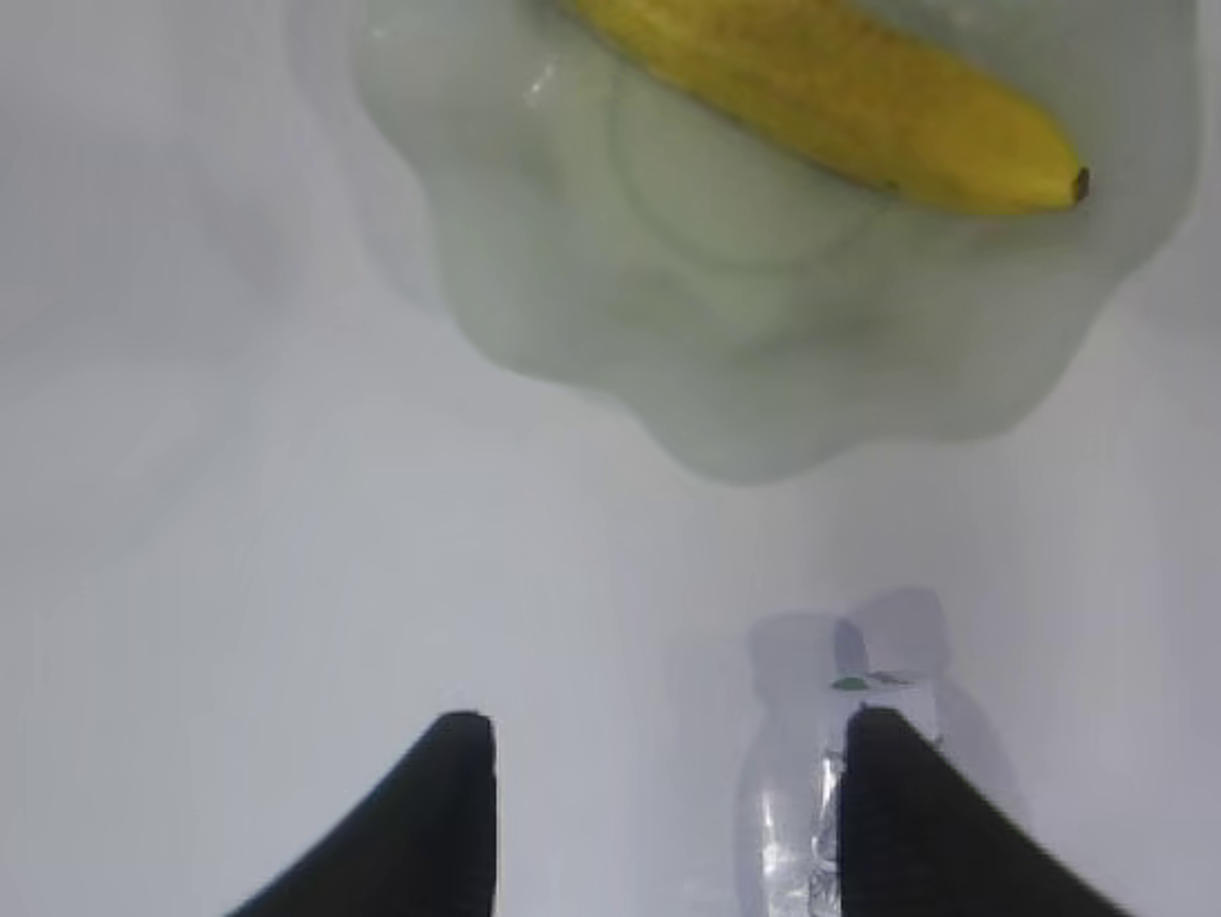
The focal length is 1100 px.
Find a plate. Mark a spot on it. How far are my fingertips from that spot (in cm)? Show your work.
Where the fingertips would meet: pixel (670, 789), depth ≈ 12.0 cm
Plate: pixel (759, 336), depth ≈ 33.8 cm
Forward = object depth − fingertip depth = 33.8 − 12.0 = 21.8 cm
Right of the fingertips ≈ 3.2 cm
Down from the fingertips ≈ -8.2 cm
Distance = √(forward² + right² + down²) = √(21.8² + 3.2² + (-8.2)²) = 23.5 cm
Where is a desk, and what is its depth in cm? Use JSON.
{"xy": [204, 450], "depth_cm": 33.3}
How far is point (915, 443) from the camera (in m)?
0.341
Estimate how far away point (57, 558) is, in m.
0.332
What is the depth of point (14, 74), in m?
0.327
